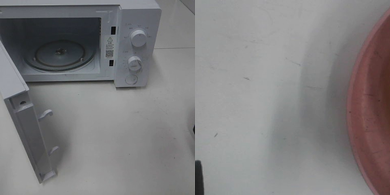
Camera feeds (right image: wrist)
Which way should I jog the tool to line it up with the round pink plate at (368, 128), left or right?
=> Right.
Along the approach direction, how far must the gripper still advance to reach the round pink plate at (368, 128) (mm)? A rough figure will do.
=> Approx. 85 millimetres.
